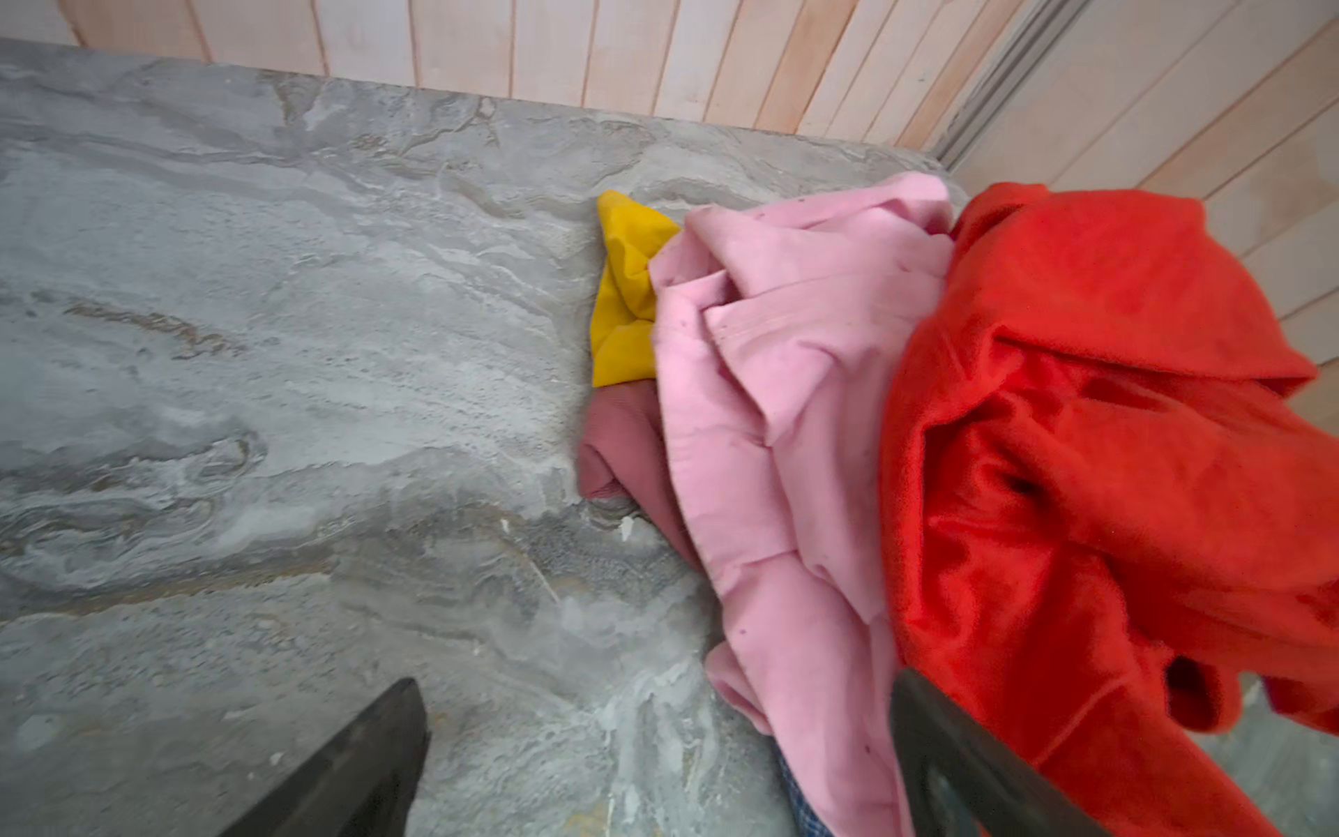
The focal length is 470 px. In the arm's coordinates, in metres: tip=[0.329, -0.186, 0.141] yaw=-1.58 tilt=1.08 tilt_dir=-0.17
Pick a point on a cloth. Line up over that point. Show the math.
Cloth: at (797, 289)
Going straight down, the gripper lands at: (564, 735)
Gap right in the image ≈ 0.074 m
Gap up in the image ≈ 0.157 m
Image right, in the arm's axes = (cos(yaw), sin(yaw)) = (cos(-1.58), sin(-1.58)) = (-0.009, -1.000)
Image up, in the arm's axes = (-sin(yaw), cos(yaw)) = (1.000, -0.009)
Move = gap right × image right + gap up × image up = 0.074 × (-0.009, -1.000) + 0.157 × (1.000, -0.009) = (0.156, -0.075) m
New position = tip + move = (0.329, -0.186) + (0.156, -0.075) = (0.485, -0.261) m
Distance to move = √(0.156² + (-0.075)²) = 0.173 m
Lined up to begin with (within 0.02 m)? 0.173 ≥ 0.02, so no
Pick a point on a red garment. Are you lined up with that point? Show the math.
Red garment: at (1109, 486)
Going straight down, the gripper lands at: (564, 735)
Gap right in the image ≈ 0.129 m
Gap up in the image ≈ 0.050 m
Image right, in the arm's axes = (cos(yaw), sin(yaw)) = (cos(-1.58), sin(-1.58)) = (-0.009, -1.000)
Image up, in the arm's axes = (-sin(yaw), cos(yaw)) = (1.000, -0.009)
Move = gap right × image right + gap up × image up = 0.129 × (-0.009, -1.000) + 0.050 × (1.000, -0.009) = (0.049, -0.129) m
New position = tip + move = (0.329, -0.186) + (0.049, -0.129) = (0.378, -0.315) m
Distance to move = √(0.049² + (-0.129)²) = 0.138 m
Lined up (within 0.02 m)? 0.138 ≥ 0.02, so no
